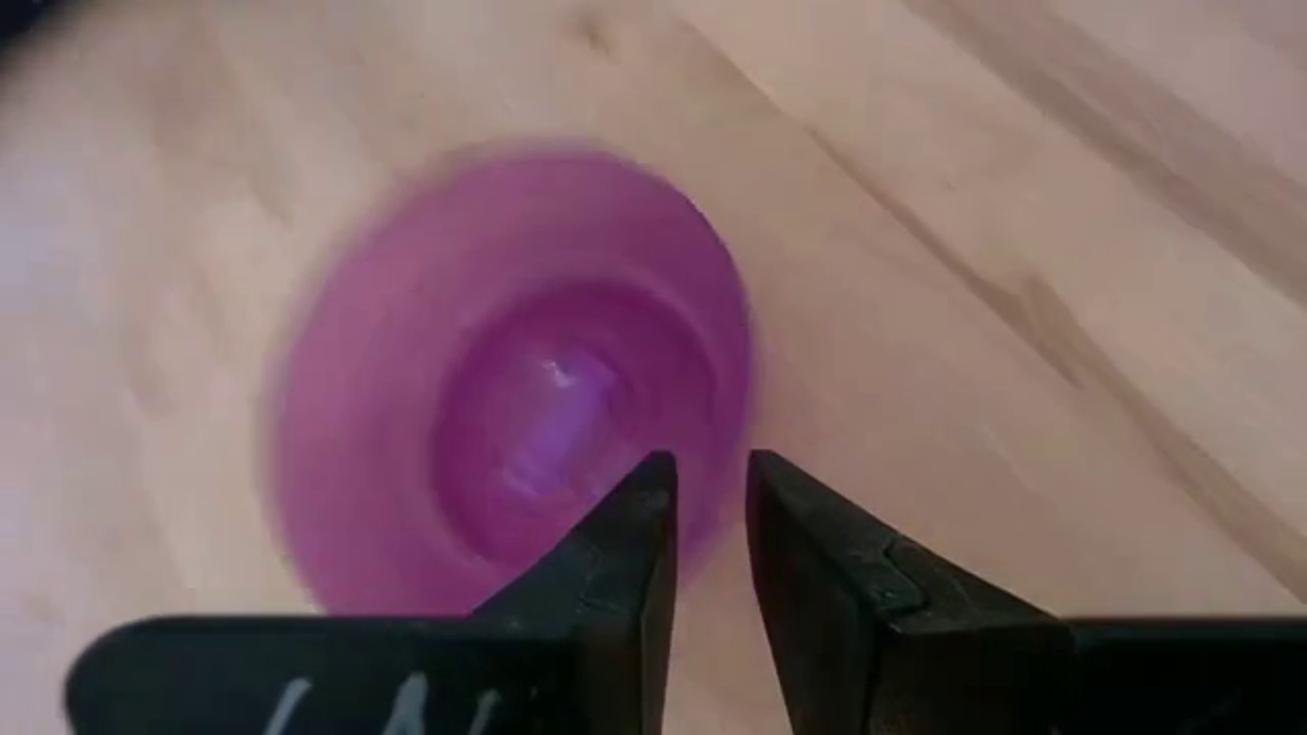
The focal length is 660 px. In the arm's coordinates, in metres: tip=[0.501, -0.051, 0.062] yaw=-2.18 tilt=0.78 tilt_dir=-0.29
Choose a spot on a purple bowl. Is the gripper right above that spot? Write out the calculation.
Purple bowl: pixel (519, 350)
Spot straight below the gripper: (773, 537)
Error right in the image ≈ -0.069 m
Error up in the image ≈ 0.055 m
Image right, in the arm's axes = (cos(yaw), sin(yaw)) = (cos(-2.18), sin(-2.18)) = (-0.572, -0.820)
Image up, in the arm's axes = (-sin(yaw), cos(yaw)) = (0.820, -0.572)
Move = error right * image right + error up * image up = -0.069 * (-0.572, -0.820) + 0.055 * (0.820, -0.572) = (0.085, 0.025) m
New position = tip + move = (0.501, -0.051) + (0.085, 0.025) = (0.586, -0.026) m
Distance to move = sqrt(0.085^2 + 0.025^2) = 0.089 m
Lined up (within 0.02 m)? 0.089 >= 0.02, so no
